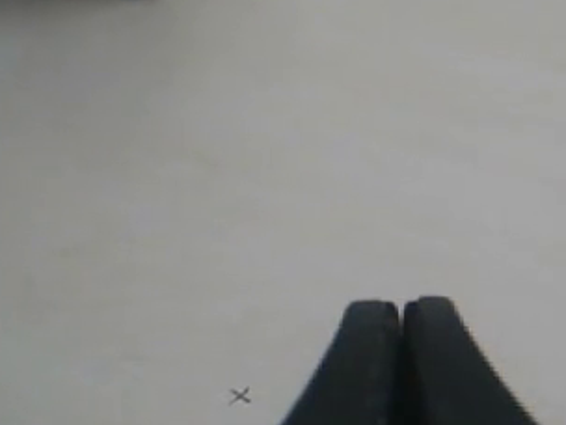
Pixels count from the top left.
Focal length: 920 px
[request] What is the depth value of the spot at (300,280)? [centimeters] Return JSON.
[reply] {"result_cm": 44}
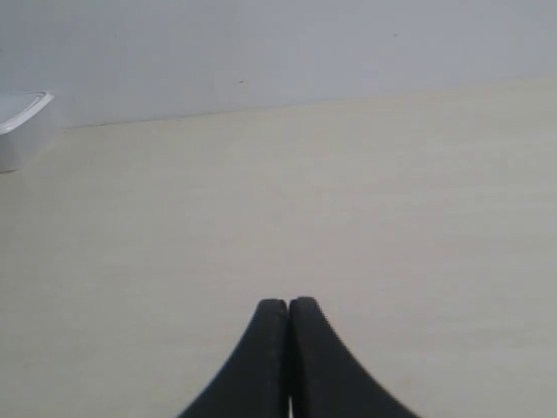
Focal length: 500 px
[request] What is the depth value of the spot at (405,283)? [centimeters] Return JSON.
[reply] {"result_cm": 39}
